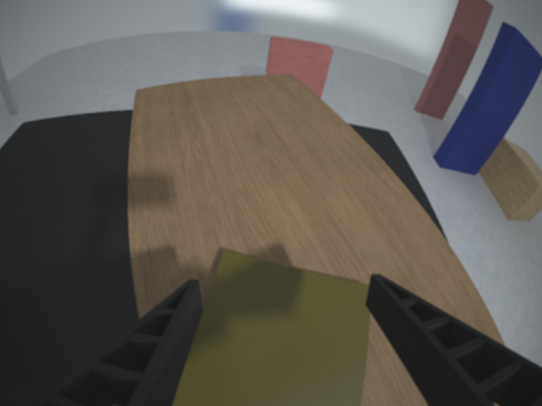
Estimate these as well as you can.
estimated depth of the tile seen at 279,350 ... 114mm
d(the point at 377,337, the tile seen at 279,350) ... 67mm
the point at 108,143 distance from lens ... 215mm
depth to the point at 275,111 ... 284mm
more remote of the point at 252,147 and the point at 93,266 ... the point at 252,147
3D distance between the point at 252,147 and the point at 119,278 ... 163mm
the point at 108,143 / the point at 275,111 distance ... 197mm
